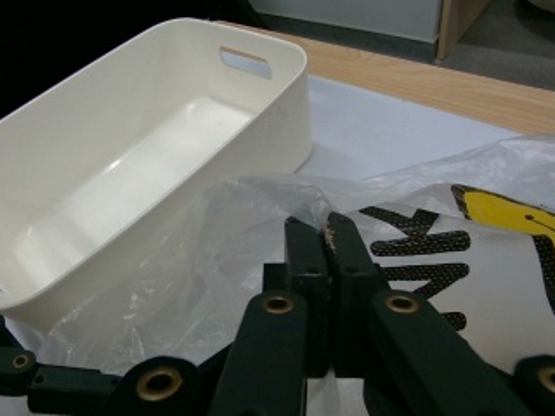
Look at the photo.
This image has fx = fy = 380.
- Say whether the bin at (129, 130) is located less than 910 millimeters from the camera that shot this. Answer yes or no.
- yes
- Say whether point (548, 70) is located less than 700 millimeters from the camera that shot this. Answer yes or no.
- no
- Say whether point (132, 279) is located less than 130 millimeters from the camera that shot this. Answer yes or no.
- no
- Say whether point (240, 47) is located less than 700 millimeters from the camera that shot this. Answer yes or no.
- yes
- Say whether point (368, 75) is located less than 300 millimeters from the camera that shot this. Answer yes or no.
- no
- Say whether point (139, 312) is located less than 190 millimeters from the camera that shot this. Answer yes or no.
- no
